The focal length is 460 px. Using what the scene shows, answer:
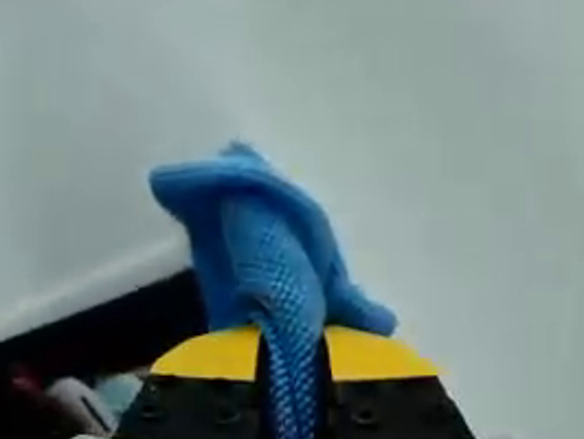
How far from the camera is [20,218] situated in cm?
15.6

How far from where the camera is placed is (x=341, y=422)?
7.5cm

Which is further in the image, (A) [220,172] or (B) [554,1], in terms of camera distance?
(B) [554,1]

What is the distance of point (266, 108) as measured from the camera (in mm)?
165

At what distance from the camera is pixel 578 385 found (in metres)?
0.135

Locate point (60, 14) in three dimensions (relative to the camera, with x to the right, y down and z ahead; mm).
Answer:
(-109, -92, 181)

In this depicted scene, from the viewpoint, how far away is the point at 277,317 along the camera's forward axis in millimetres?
111

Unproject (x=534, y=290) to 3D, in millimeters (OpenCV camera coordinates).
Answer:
(83, 28, 144)

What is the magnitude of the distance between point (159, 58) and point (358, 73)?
8.0 cm

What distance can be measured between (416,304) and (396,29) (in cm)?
10.7

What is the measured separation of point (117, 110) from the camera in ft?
0.546

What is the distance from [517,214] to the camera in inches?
5.97

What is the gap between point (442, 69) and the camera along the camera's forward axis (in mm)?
167

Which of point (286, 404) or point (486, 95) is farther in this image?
point (486, 95)

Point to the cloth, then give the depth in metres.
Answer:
[266, 288], 0.115 metres

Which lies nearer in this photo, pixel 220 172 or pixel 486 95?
pixel 220 172

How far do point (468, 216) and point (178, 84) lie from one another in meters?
0.117

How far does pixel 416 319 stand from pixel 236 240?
6.5 centimetres

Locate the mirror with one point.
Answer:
(69, 363)
